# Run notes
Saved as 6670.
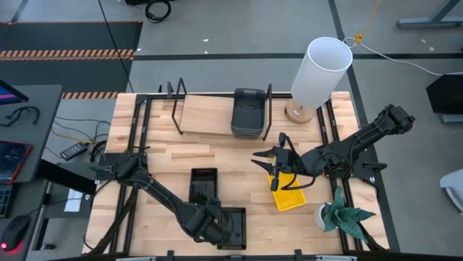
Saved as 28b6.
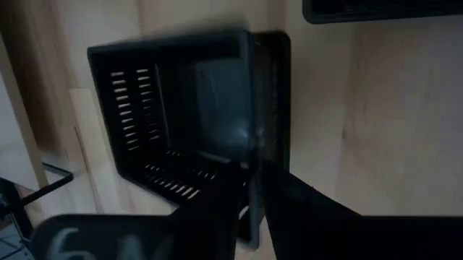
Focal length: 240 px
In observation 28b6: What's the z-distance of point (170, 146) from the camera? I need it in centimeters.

23.8

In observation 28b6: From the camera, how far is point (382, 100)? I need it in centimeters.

16.9

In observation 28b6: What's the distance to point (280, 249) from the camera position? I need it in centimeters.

7.9

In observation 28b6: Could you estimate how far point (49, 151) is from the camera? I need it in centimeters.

36.3

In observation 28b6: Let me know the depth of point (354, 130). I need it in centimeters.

18.4

